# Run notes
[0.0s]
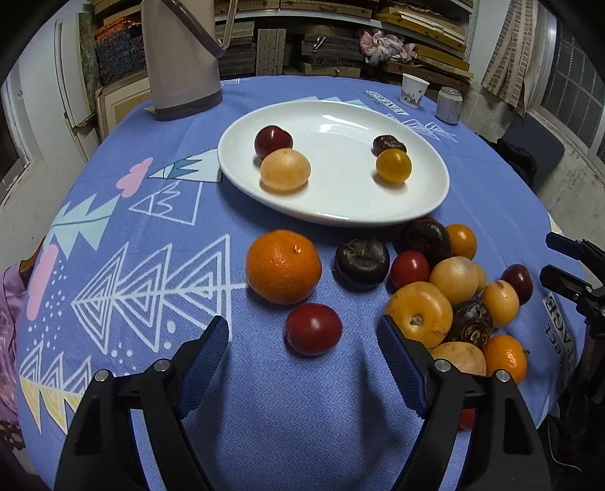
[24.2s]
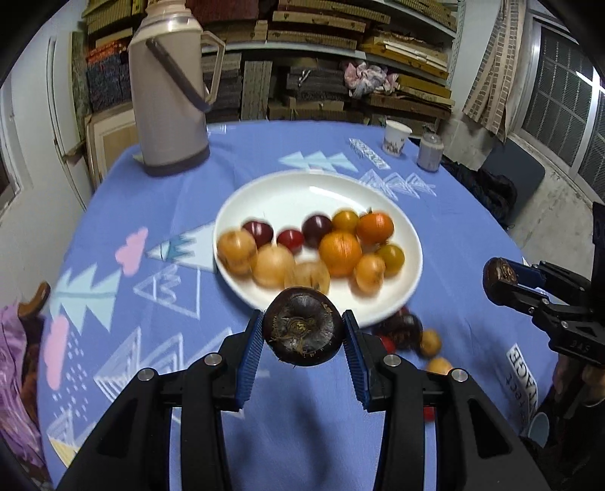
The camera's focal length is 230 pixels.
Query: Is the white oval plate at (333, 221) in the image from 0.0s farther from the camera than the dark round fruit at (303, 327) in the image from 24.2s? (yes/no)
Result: yes
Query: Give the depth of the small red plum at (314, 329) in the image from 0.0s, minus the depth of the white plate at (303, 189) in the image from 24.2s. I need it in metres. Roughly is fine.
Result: -0.23
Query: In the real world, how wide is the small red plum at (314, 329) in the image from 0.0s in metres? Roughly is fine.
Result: 0.03
